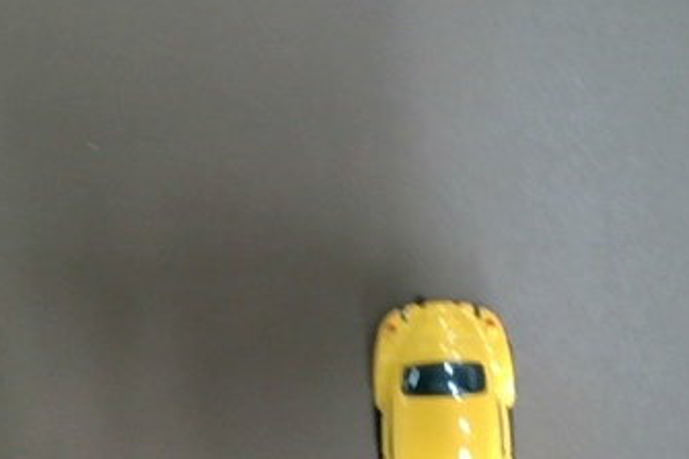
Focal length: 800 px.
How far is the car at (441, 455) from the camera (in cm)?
26.3
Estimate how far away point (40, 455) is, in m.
0.294
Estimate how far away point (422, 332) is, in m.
0.264
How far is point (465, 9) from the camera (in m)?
0.263
